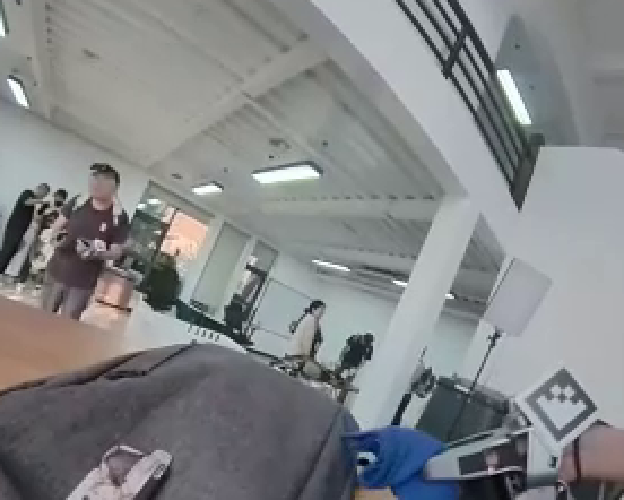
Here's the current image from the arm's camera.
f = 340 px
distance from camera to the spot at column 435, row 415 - 2.0 m.
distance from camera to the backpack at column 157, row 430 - 0.2 m.
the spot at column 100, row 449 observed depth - 0.2 m.
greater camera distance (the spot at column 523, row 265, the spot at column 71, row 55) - The spot at column 71, row 55.
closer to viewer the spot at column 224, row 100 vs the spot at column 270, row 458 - The spot at column 270, row 458.
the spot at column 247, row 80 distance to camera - 2.8 m.
